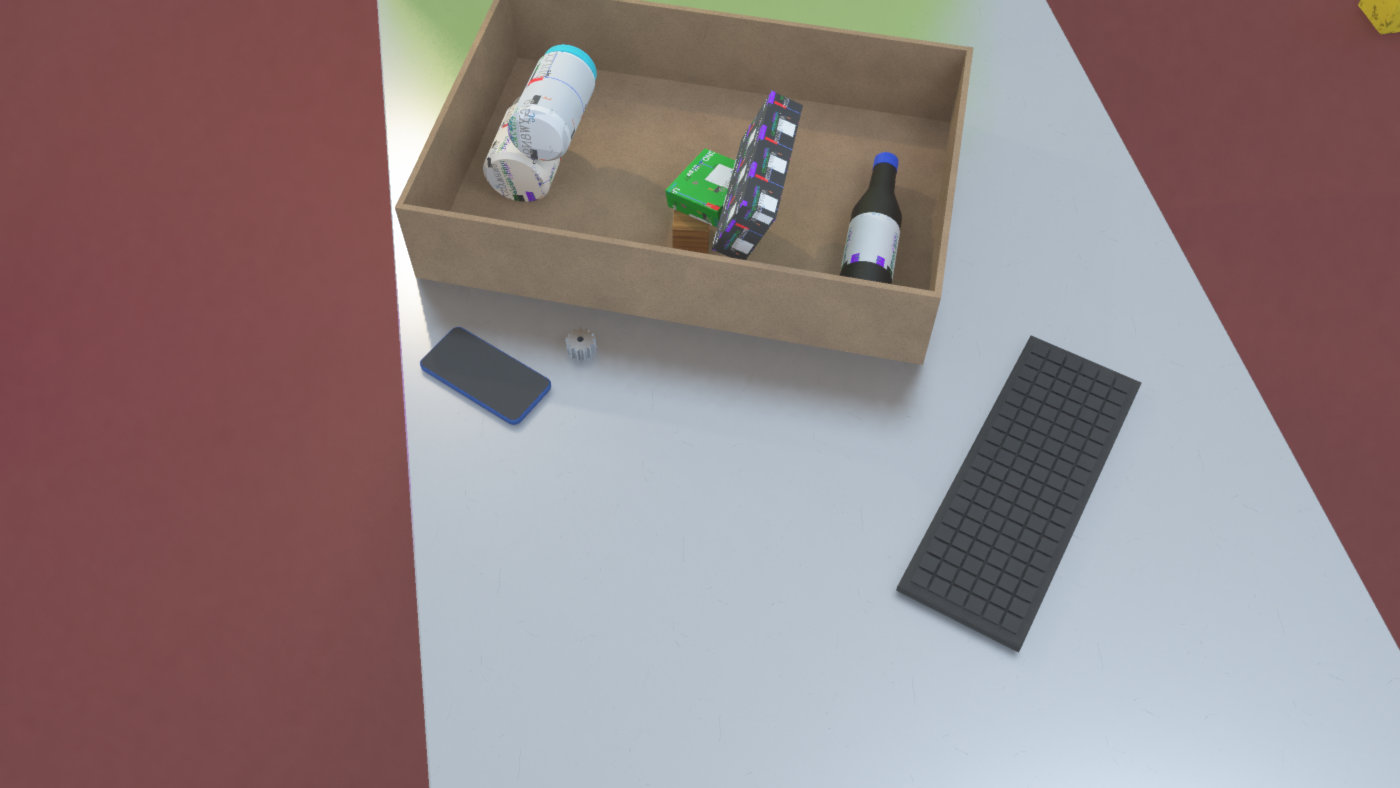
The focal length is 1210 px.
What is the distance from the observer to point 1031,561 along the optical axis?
47.49 inches

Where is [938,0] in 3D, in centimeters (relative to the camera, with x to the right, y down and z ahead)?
(33.8, -55.8, 171.7)

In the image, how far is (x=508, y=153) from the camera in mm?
1428

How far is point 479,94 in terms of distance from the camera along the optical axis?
151.7 centimetres

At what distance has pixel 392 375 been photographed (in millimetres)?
2335

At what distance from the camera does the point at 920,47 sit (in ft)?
4.886

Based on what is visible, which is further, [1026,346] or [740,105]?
[740,105]

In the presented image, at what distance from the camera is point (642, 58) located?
1597mm

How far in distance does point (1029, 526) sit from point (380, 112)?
200.0 cm

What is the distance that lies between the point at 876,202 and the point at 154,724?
1.425 meters

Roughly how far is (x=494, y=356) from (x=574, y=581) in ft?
0.954

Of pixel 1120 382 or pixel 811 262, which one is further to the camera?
pixel 811 262

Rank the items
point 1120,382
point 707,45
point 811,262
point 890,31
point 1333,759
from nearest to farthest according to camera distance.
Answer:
point 1333,759
point 1120,382
point 811,262
point 707,45
point 890,31

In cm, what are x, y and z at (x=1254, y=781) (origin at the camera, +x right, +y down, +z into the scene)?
(50.4, 35.2, 110.2)

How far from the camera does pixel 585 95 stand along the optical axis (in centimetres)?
142.8

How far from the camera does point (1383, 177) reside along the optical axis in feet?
8.655

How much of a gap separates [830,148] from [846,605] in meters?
0.629
